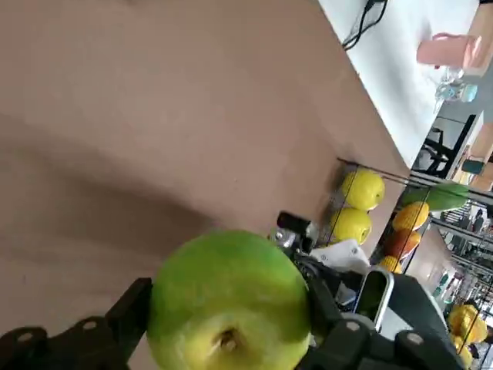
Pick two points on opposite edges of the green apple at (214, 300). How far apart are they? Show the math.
Actual size ≈ 7.0 cm
Opposite edges: (151, 300), (306, 300)
Size in pixels = 306 − 151 = 155 px
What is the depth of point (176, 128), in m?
0.464
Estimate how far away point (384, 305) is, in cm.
31.8
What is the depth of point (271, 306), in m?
0.125
